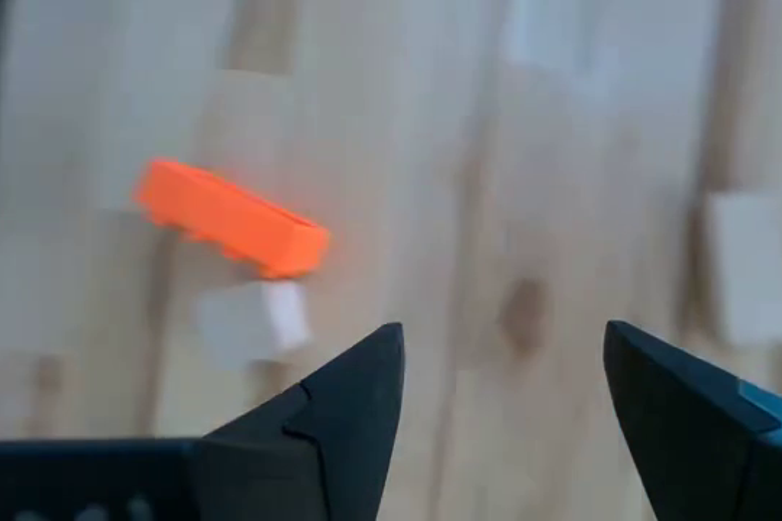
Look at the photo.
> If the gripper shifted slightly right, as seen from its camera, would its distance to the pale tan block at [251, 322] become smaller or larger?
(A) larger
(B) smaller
A
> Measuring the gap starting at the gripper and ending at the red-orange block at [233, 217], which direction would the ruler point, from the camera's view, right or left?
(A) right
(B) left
B
